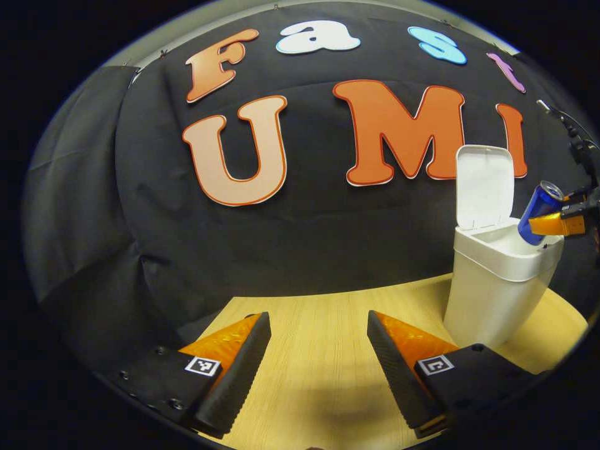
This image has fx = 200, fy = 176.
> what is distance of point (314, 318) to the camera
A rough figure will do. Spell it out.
Two hundred twenty-eight millimetres
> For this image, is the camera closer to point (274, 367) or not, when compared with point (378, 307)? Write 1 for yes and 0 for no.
1
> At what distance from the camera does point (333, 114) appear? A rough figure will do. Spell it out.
One hundred fifty-eight millimetres
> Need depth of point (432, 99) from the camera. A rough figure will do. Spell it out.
One hundred thirty millimetres
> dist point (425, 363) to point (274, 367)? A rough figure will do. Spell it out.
One hundred seventy-three millimetres
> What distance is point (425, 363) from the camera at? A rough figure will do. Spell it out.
Fifty-three millimetres
